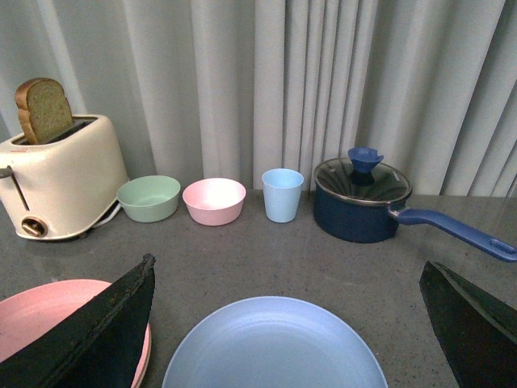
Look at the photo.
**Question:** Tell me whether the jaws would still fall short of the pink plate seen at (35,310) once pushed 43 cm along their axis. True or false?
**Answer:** false

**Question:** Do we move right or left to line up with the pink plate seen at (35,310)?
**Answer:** left

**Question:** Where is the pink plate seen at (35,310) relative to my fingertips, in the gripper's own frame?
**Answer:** left: 28.8 cm, down: 25.2 cm, forward: 19.7 cm

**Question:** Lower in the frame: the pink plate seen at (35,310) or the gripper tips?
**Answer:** the pink plate seen at (35,310)

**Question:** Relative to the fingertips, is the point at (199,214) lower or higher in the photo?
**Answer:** higher

